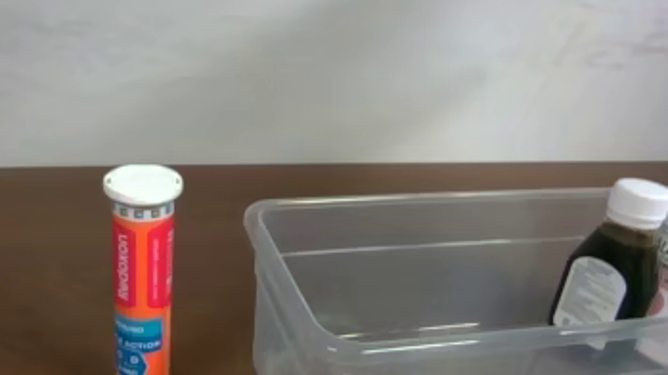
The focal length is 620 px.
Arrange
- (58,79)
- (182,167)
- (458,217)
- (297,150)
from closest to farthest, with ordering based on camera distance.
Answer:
1. (458,217)
2. (58,79)
3. (182,167)
4. (297,150)

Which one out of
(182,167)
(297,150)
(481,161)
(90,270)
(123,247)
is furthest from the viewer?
(481,161)

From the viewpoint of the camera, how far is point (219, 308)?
1.355 feet

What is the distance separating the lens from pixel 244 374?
1.177ft

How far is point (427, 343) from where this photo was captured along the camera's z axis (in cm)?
25.7

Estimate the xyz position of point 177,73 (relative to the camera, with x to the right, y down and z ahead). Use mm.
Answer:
(-151, -109, 591)

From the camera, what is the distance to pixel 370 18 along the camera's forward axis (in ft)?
2.089

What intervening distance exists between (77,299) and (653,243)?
36.1 centimetres

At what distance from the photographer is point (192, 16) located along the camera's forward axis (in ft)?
1.889

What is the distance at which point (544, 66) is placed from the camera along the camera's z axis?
2.389 ft

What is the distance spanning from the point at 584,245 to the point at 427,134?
32.5 centimetres

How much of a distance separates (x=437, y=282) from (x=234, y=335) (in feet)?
0.437

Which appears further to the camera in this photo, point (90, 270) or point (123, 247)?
point (90, 270)

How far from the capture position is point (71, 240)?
462 mm

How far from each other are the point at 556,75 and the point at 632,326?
19.52 inches

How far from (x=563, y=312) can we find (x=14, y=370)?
13.46 inches

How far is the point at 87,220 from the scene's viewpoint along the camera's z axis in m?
0.494

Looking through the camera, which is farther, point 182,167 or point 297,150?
point 297,150

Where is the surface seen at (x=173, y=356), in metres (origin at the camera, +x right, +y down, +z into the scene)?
(-0.098, 0.103, 0.362)

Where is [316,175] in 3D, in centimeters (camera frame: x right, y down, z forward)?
(-2.0, -1.2, 65.0)

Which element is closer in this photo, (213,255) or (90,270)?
(90,270)

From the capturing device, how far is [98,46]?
21.91 inches

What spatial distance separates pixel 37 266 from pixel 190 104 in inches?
9.55
